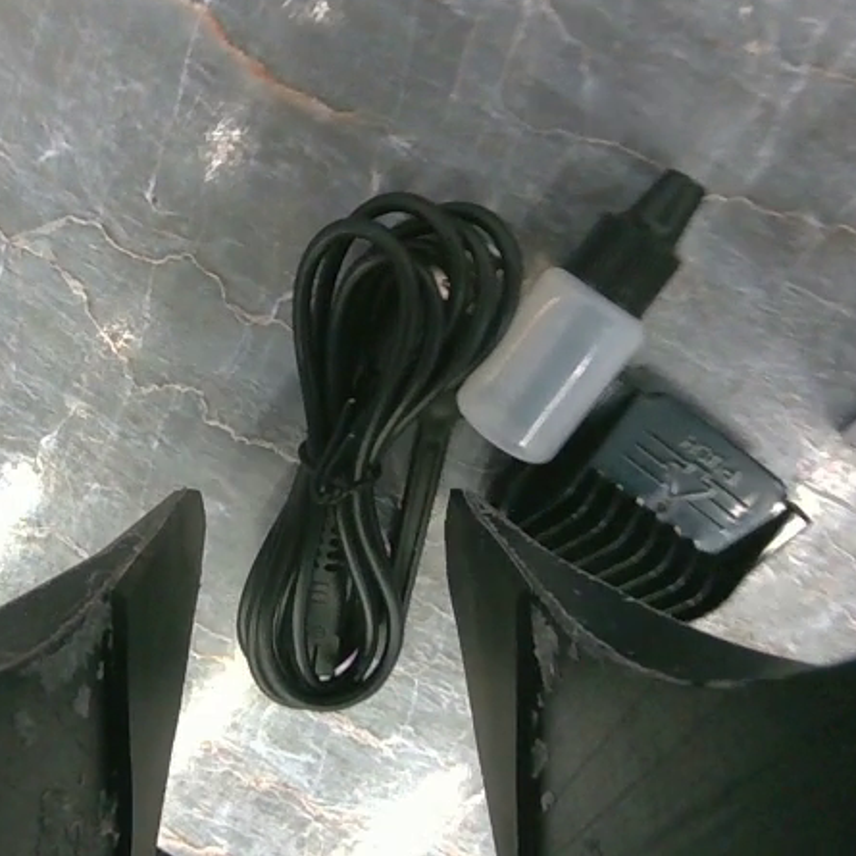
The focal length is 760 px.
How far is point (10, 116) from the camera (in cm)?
14.5
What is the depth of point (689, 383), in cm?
14.4
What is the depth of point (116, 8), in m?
0.135
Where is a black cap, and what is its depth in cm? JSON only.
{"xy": [628, 258], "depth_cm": 12.6}
